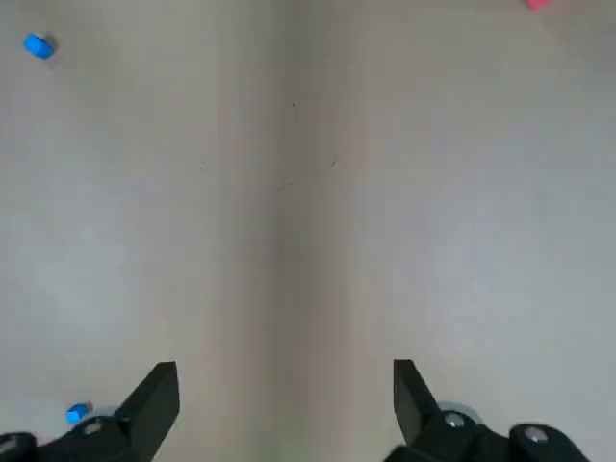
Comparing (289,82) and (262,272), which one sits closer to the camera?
(289,82)

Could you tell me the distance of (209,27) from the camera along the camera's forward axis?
20.21 inches

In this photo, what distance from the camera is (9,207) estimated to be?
561 millimetres

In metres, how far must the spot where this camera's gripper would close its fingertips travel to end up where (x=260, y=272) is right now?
0.429

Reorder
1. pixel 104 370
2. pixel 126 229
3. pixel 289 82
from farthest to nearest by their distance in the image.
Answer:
1. pixel 104 370
2. pixel 126 229
3. pixel 289 82

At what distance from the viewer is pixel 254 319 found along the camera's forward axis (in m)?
0.592

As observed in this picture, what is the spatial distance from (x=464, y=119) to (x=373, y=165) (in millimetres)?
144

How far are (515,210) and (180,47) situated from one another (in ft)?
1.781

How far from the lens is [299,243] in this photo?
0.571 meters

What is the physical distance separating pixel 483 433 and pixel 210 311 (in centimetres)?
53.7

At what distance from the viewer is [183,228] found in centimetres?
56.7

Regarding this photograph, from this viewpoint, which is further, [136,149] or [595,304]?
[595,304]

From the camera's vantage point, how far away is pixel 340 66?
1.719 feet

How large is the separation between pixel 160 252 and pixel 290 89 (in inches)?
12.35

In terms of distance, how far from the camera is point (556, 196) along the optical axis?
0.558 metres

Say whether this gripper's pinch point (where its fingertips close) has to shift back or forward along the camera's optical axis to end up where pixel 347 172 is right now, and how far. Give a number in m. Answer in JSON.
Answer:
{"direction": "forward", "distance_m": 0.395}

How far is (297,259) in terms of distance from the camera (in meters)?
0.575

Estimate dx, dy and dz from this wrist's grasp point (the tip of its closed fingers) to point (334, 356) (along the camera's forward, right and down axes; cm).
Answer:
(44.8, 4.9, 14.7)

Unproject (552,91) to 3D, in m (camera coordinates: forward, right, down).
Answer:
(0.528, 0.348, -0.201)

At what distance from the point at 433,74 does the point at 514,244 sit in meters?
0.284

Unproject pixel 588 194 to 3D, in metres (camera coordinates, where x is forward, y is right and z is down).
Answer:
(0.558, 0.422, -0.057)

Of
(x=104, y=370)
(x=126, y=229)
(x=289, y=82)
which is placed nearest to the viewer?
(x=289, y=82)

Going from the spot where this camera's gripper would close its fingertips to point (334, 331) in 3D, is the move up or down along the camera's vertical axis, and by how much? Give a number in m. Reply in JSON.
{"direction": "down", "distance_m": 0.104}

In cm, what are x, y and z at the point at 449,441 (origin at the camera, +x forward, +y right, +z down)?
(8.8, 3.4, 5.0)

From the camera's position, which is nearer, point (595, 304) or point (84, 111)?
point (84, 111)

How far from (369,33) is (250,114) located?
20.0 cm

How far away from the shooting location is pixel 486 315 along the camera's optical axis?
1.936 ft
